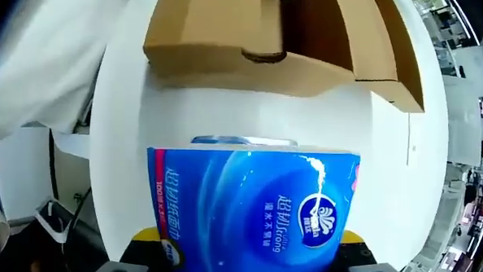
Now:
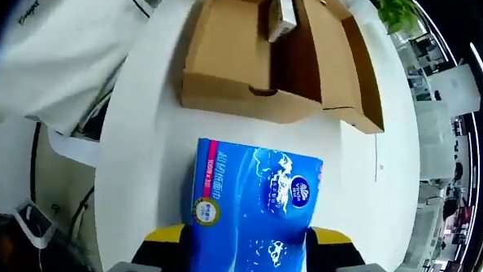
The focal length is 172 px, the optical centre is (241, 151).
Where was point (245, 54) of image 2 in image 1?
[249, 15]
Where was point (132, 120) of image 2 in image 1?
[117, 112]
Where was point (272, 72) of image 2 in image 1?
[284, 34]
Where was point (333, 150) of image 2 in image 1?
[364, 130]
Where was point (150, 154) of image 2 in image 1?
[140, 148]
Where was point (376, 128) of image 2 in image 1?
[417, 107]
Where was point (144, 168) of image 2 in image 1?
[135, 164]
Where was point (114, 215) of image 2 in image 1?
[112, 215]
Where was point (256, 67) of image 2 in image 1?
[263, 28]
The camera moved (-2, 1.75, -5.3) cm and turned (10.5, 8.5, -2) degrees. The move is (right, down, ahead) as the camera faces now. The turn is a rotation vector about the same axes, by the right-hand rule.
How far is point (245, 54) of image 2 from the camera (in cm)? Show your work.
Match in image 1: (249, 15)
Lens distortion: too large to triangulate
Estimated depth ≈ 25.5 cm
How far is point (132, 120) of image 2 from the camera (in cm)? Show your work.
Match in image 1: (117, 112)
Lens distortion: too large to triangulate
Estimated depth ≈ 19.8 cm
